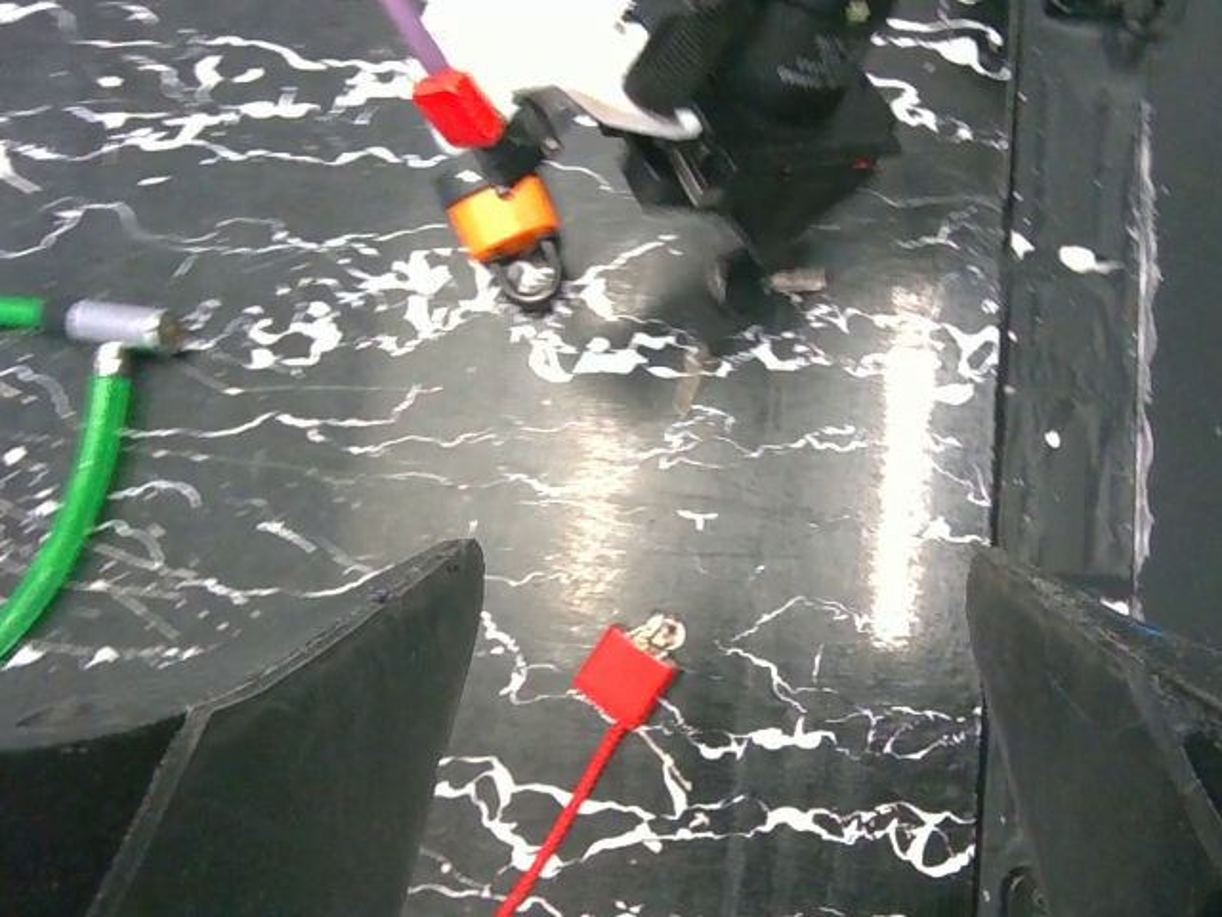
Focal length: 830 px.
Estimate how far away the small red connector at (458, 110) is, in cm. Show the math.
Physical size ≈ 2.4 cm
Opposite edges: (430, 75), (486, 145)
Apparent size = √((486 - 430)² + (145 - 75)²) = 90 px
Depth = focal length · physical size / apparent size = 830 · 2.4 / 90 = 22.1 cm
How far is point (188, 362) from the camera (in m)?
0.380
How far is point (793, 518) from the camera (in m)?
0.372
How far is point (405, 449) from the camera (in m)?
0.375
